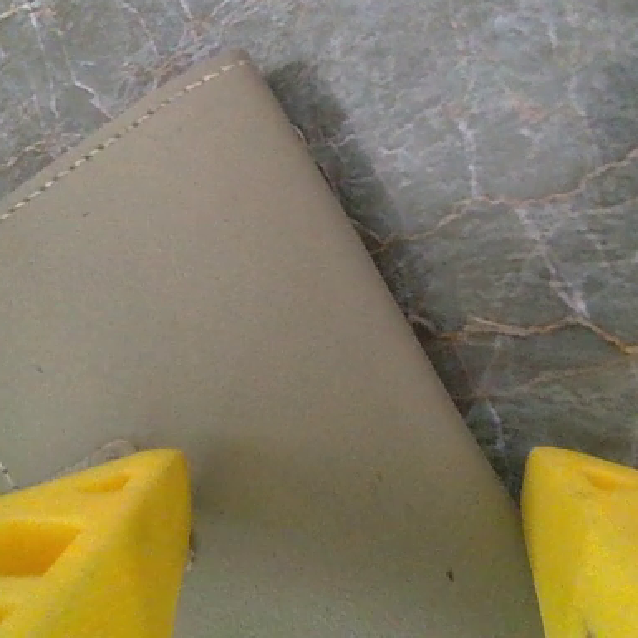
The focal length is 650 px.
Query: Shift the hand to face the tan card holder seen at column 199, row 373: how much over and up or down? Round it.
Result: left 1 in / up 0 in
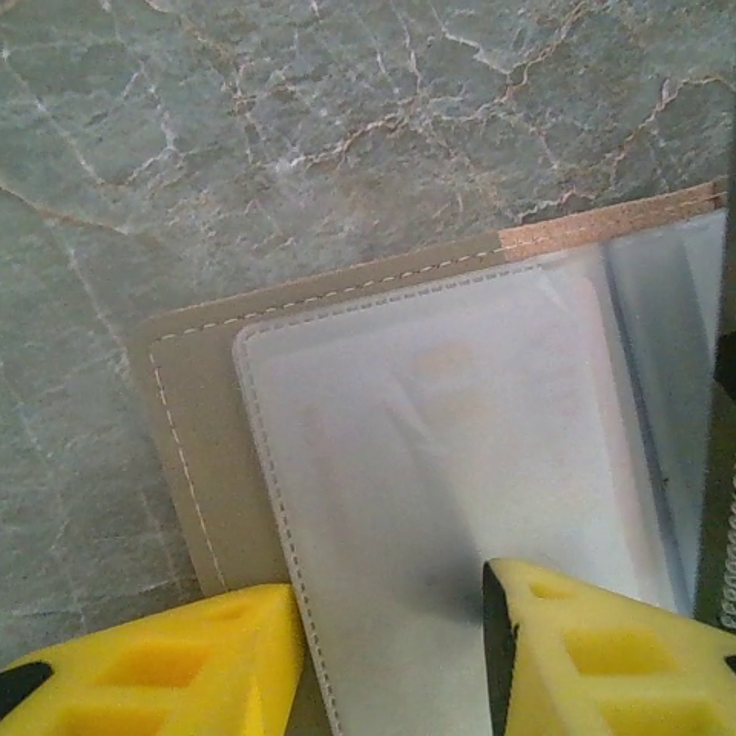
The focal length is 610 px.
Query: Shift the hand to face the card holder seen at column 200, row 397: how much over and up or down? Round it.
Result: left 1 in / up 1 in
